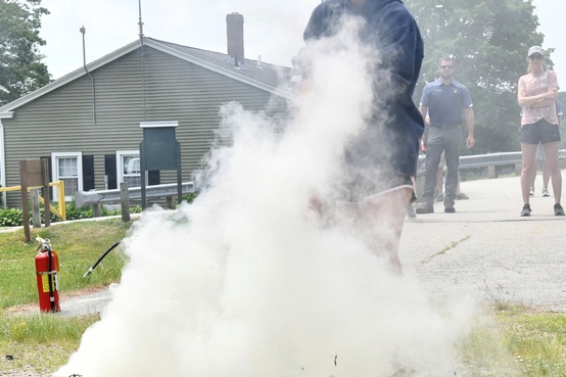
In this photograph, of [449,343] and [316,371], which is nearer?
[316,371]

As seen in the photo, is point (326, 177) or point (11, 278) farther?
point (11, 278)

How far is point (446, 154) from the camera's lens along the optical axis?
15.2 metres

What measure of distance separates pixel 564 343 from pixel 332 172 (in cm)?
199

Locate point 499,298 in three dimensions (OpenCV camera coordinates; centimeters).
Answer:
(160, 82, 733)

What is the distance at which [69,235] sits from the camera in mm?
17949

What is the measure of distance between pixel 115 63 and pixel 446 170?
65.3 ft

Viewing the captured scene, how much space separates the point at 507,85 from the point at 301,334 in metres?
62.6

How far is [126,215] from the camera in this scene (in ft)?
63.4

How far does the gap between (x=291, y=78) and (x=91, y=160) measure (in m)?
29.5

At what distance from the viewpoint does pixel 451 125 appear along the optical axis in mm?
15103

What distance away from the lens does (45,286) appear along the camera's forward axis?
827 cm

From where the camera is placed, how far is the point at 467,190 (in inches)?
892

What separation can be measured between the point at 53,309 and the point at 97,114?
25.6 m

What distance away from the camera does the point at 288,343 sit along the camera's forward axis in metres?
4.00

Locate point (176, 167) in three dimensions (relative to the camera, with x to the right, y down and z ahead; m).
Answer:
(-2.74, -0.55, 25.21)

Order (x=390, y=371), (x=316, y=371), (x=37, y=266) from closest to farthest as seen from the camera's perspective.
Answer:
(x=316, y=371) < (x=390, y=371) < (x=37, y=266)

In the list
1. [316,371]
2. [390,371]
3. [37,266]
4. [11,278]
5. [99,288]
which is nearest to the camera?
[316,371]

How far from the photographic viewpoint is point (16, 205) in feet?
111

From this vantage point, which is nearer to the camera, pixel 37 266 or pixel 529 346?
pixel 529 346

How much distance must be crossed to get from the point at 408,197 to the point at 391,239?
0.23 metres

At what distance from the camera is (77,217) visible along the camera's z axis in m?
26.8

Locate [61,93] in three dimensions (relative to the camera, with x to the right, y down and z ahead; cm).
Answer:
(-769, -330, 3403)
